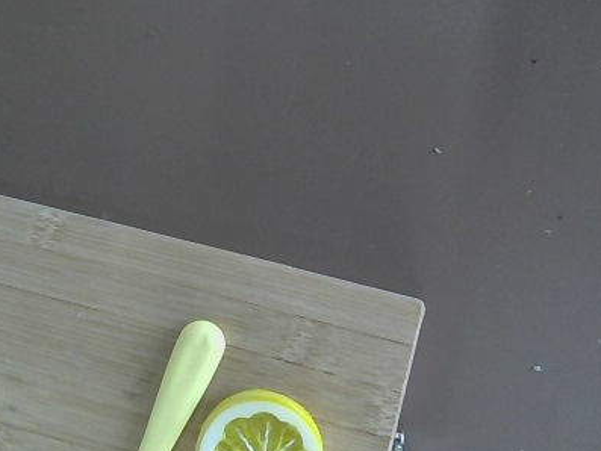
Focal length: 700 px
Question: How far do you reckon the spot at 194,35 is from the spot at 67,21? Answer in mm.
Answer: Around 67mm, point to point.

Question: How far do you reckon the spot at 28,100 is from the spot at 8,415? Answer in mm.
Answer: Around 160mm, point to point.

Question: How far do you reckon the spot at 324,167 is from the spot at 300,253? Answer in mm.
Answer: Around 44mm, point to point.

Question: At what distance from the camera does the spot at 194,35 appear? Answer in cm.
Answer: Maybe 35.1cm.

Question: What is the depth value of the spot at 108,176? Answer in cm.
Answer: 35.7cm.

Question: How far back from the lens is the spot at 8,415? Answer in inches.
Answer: The camera is 13.6in from the spot at 8,415.

